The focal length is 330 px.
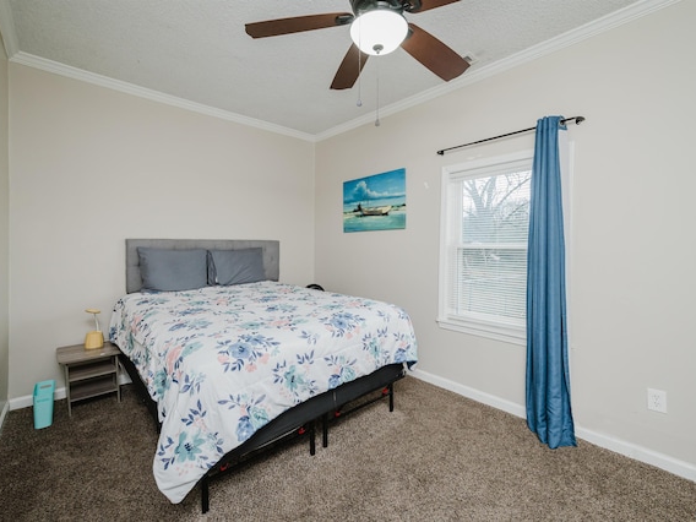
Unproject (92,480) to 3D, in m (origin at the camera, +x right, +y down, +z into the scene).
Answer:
(-1.35, 1.16, 1.71)

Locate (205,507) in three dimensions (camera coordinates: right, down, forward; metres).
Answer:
(-0.67, 1.15, 1.53)

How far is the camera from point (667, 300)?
196 centimetres

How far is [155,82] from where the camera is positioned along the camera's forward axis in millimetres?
2856

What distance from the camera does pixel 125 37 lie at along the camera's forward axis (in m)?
2.24

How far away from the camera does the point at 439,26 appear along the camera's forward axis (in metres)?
2.16

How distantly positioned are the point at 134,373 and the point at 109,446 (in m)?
0.45

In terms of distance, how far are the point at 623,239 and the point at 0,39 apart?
13.7 feet

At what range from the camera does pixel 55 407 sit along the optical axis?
96.8 inches

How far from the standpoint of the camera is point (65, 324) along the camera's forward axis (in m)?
2.64

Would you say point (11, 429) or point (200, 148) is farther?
point (200, 148)

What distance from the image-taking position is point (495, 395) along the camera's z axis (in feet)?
8.76

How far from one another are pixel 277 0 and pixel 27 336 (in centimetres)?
299

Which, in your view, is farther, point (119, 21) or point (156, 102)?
point (156, 102)

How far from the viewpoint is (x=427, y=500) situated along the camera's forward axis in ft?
5.49

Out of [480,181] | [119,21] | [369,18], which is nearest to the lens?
[369,18]

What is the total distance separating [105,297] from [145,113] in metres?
1.71

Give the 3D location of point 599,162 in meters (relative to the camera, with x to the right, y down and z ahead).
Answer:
(1.58, -0.62, 2.17)

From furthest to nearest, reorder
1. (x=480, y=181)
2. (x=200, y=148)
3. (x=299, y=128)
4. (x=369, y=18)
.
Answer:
(x=299, y=128) > (x=200, y=148) > (x=480, y=181) > (x=369, y=18)

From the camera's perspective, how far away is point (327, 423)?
225cm

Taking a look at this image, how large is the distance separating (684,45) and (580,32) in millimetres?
546

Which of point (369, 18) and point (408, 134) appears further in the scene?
point (408, 134)

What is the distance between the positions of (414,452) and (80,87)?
3.75 meters
